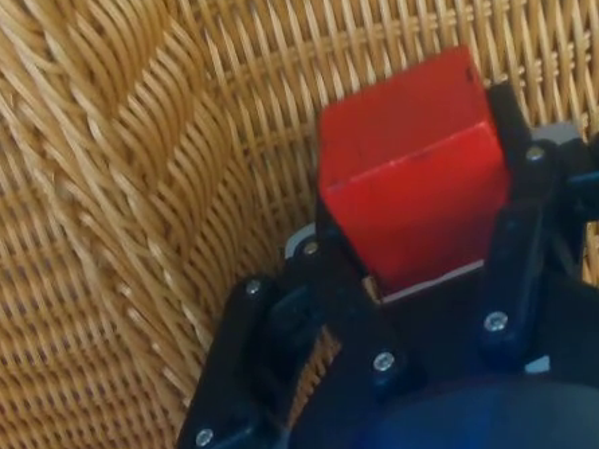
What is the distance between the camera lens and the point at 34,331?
0.329 m

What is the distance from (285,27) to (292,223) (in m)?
0.071

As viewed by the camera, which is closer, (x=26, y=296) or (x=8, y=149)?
(x=8, y=149)

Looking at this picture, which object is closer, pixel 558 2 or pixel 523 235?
pixel 523 235

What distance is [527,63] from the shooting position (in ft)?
0.856

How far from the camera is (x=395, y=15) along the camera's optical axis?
0.833 feet

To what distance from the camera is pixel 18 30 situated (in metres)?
0.205

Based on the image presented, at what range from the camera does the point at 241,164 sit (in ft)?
0.921

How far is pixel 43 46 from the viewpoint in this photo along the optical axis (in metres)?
0.209

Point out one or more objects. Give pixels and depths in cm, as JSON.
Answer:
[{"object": "red cube", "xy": [411, 178], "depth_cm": 19.2}, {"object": "woven floor", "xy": [70, 284], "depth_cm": 31.7}]

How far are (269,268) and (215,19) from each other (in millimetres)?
90

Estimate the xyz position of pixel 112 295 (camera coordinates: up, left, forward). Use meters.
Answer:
(-0.022, 0.057, 0.250)

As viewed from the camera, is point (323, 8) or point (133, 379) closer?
point (323, 8)

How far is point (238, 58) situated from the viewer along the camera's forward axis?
0.863ft

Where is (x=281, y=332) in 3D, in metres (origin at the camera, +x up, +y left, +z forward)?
(-0.026, 0.004, 0.192)

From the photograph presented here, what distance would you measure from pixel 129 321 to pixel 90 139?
0.064 metres

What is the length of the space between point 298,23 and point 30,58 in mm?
84

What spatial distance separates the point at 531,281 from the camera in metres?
0.144
